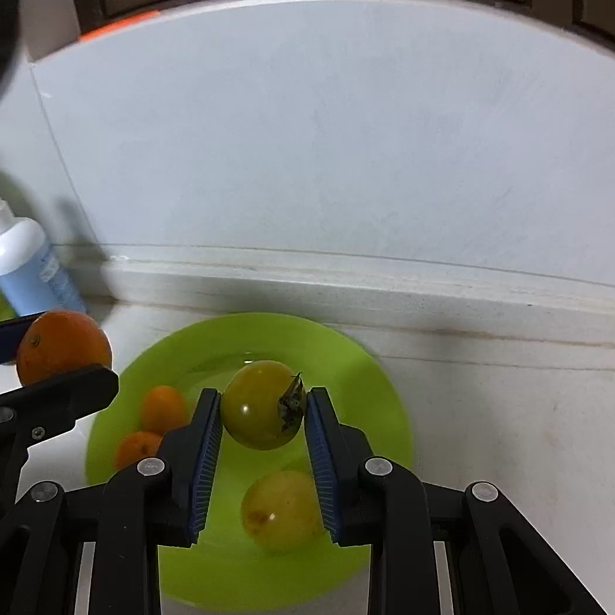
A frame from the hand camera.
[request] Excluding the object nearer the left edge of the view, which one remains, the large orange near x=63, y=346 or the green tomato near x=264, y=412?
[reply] the green tomato
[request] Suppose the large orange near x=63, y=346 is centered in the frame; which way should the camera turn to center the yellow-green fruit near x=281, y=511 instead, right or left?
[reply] right
